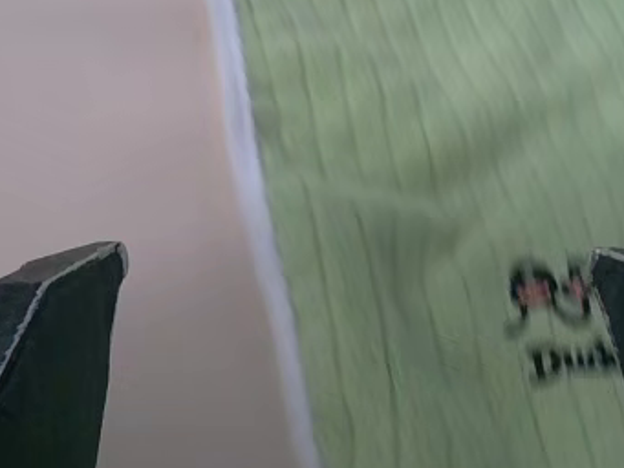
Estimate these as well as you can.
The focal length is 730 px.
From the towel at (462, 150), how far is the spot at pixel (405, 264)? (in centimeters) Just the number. 4.8
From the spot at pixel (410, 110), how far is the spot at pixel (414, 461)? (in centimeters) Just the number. 11.2
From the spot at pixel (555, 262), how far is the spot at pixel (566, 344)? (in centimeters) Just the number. 2.6
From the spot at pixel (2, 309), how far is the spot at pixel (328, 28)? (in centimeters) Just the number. 19.9
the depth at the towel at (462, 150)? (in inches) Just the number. 9.3
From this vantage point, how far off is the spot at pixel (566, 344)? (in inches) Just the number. 8.4
